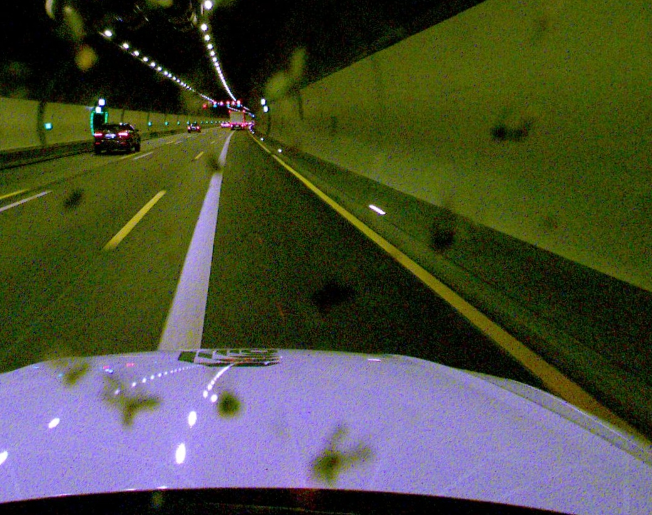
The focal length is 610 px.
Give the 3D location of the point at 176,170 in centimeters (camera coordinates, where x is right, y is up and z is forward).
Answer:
(-490, 270, 1930)

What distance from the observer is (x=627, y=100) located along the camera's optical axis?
5992 millimetres

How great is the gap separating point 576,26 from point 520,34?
1225 mm

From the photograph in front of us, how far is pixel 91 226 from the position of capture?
9.12m

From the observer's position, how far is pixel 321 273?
21.4ft

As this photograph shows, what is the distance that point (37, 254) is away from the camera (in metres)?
7.17

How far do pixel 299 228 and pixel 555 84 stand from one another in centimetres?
382

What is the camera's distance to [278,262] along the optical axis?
6964 millimetres

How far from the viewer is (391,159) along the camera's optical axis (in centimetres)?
1365

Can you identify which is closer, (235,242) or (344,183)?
(235,242)

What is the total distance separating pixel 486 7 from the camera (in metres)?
8.14

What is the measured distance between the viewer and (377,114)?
50.0 feet

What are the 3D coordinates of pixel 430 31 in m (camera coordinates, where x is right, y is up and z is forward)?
(1.76, 3.79, 10.30)

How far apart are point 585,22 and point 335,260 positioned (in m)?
3.55

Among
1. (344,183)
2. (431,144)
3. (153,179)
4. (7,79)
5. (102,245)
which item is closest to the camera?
(102,245)

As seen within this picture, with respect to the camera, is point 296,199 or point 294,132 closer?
point 296,199

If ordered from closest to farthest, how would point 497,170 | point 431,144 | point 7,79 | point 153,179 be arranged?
point 497,170 < point 431,144 < point 153,179 < point 7,79

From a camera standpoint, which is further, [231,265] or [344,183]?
[344,183]

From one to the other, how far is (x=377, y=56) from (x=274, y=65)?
2136cm

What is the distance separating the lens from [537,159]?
25.1 feet

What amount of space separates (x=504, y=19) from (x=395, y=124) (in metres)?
5.83

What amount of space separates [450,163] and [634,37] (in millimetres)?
4635

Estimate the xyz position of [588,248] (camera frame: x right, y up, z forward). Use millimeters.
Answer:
(2441, 150, 6477)
